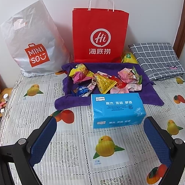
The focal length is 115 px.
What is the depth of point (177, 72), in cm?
54.6
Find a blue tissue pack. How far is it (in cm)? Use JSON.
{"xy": [118, 110], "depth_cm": 30.6}
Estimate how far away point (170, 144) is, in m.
0.061
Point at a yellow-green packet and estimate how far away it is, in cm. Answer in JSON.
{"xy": [128, 58], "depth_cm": 55.4}
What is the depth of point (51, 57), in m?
0.424
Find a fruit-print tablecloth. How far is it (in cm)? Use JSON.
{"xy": [68, 152], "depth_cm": 25.8}
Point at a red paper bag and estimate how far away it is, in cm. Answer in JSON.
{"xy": [100, 36], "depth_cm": 44.0}
